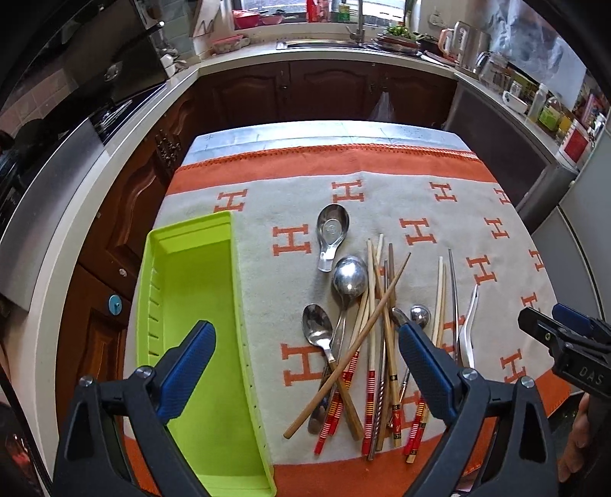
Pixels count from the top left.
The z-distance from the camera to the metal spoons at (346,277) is 25 centimetres.
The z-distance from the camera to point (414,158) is 38 centimetres.
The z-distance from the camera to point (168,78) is 57 centimetres.
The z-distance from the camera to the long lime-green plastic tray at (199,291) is 26 centimetres.
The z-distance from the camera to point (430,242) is 29 centimetres.
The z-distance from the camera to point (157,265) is 25 centimetres.
